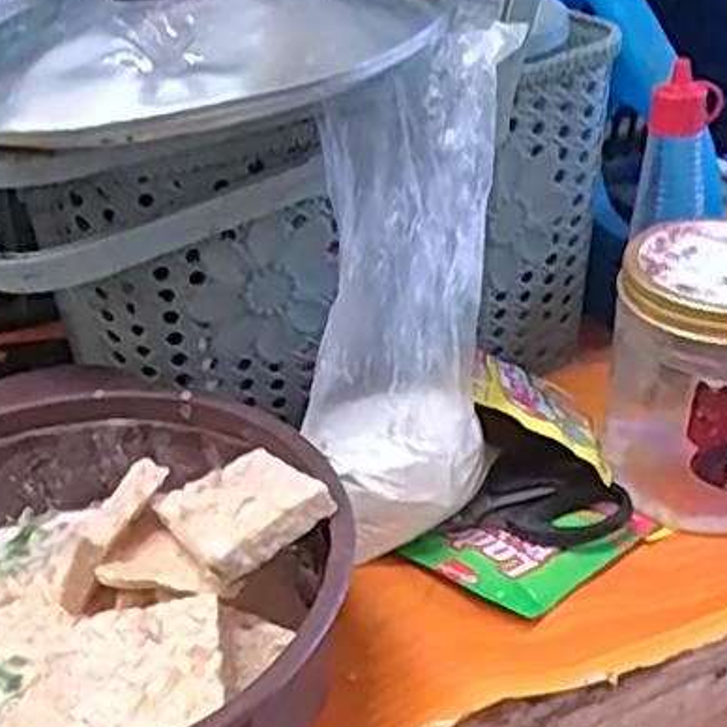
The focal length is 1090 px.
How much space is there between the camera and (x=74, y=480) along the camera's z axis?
47.3cm

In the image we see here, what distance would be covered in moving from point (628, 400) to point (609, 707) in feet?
0.427

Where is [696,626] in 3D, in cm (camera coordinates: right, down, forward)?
(13.2, 10.5, 43.4)

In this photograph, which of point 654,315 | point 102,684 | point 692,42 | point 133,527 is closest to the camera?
point 102,684

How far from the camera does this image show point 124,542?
39.6 centimetres

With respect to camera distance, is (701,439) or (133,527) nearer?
(133,527)

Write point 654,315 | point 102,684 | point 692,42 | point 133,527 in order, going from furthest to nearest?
point 692,42, point 654,315, point 133,527, point 102,684

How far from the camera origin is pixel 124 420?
460mm

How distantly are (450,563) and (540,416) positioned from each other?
77mm

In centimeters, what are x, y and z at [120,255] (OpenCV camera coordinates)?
(-10.0, -4.4, 44.9)

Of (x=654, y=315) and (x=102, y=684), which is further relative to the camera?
(x=654, y=315)

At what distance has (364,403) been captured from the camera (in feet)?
1.473

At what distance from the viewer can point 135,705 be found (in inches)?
13.83

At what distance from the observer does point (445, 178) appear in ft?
1.422

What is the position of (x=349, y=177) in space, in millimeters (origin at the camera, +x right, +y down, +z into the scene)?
(-6, -74, 437)

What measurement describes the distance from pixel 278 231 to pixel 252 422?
0.090 metres

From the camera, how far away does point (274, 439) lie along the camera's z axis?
1.373ft

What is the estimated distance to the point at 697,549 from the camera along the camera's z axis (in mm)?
473

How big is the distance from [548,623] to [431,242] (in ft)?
0.522

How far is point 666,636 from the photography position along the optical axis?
0.429m

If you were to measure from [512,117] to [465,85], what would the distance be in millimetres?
91

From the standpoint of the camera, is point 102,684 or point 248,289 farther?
point 248,289

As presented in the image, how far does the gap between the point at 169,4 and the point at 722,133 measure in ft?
1.945
